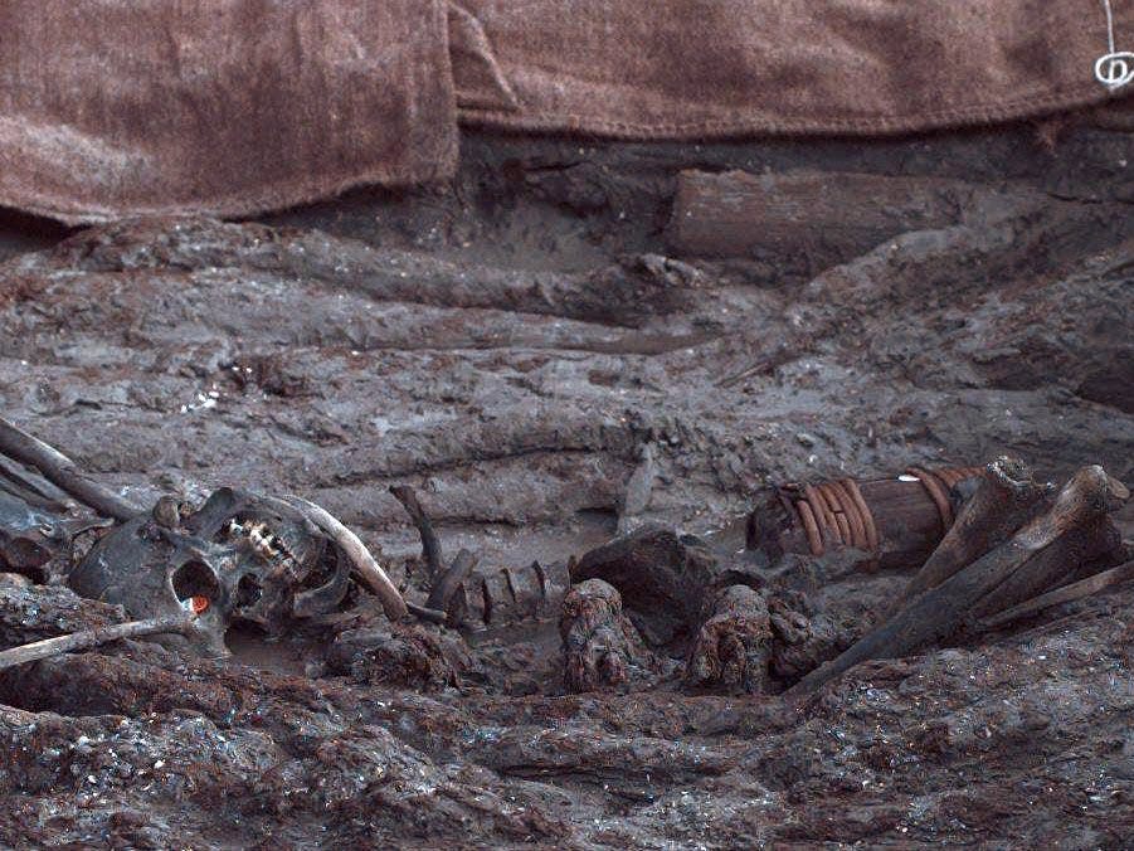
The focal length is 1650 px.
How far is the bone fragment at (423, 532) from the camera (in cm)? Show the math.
Endpoints: (399, 484), (441, 575)
Real span ≈ 22.6 cm
Span in pixels = √((441 - 399)² + (575 - 484)²) = 100 px
Distance from the camera = focal length · real span / span in pixels = 1650 · 22.6 / 100 = 372.9 cm
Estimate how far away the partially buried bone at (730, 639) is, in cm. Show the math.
Endpoints: (734, 584), (734, 693)
Real span ≈ 20.4 cm
Span in pixels = 693 - 584 = 109 px
Distance from the camera = focal length · real span / span in pixels = 1650 · 20.4 / 109 = 308.8 cm
